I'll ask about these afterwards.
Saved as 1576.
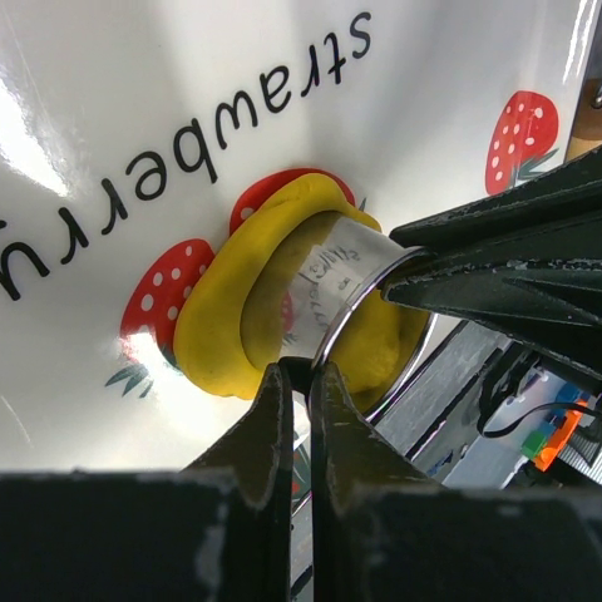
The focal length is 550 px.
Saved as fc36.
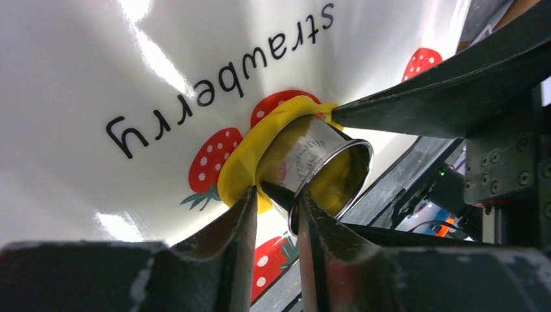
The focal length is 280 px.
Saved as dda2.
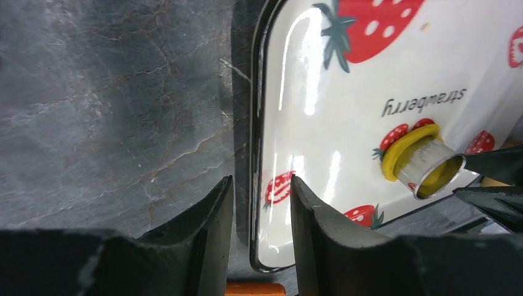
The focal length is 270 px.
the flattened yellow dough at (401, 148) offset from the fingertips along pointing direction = 8.3 cm
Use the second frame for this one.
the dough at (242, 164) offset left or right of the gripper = 1.6 cm left
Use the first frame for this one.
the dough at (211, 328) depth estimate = 14.2 cm
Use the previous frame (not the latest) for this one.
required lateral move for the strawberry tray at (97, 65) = left
